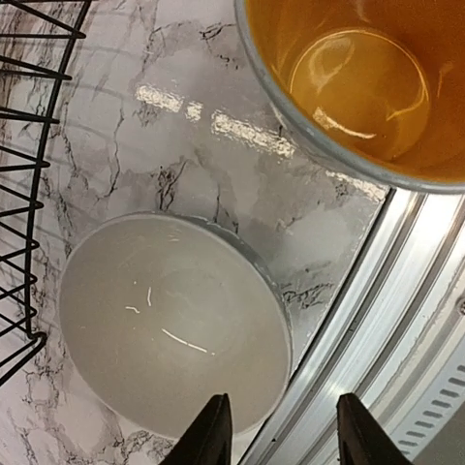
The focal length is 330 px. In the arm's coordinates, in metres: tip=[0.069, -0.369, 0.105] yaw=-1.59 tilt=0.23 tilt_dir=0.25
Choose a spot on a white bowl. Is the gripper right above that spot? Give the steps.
White bowl: pixel (172, 322)
Going straight down, the gripper lands at: (290, 351)
Error right in the image ≈ -0.079 m
Error up in the image ≈ -0.019 m (measured parallel to the ground, though from here the point appears above the landing spot)
Image right, in the arm's axes = (cos(yaw), sin(yaw)) = (cos(-1.59), sin(-1.59)) = (-0.019, -1.000)
Image up, in the arm's axes = (-sin(yaw), cos(yaw)) = (1.000, -0.019)
Move = error right × image right + error up × image up = -0.079 × (-0.019, -1.000) + (-0.019) × (1.000, -0.019) = (-0.017, 0.079) m
New position = tip + move = (0.069, -0.369) + (-0.017, 0.079) = (0.052, -0.290) m
Length of the move = √((-0.017)² + 0.079²) = 0.081 m
Lined up (within 0.02 m)? 0.081 ≥ 0.02, so no
